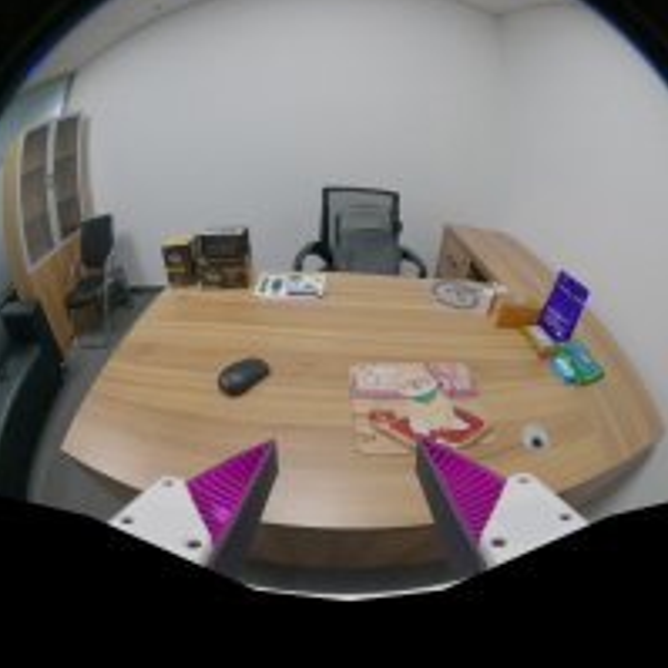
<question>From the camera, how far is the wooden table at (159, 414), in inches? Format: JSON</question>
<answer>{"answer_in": 18.3}</answer>
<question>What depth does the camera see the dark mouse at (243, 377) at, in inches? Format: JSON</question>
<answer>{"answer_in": 20.6}</answer>
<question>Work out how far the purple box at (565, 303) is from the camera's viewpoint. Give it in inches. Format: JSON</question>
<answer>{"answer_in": 25.2}</answer>
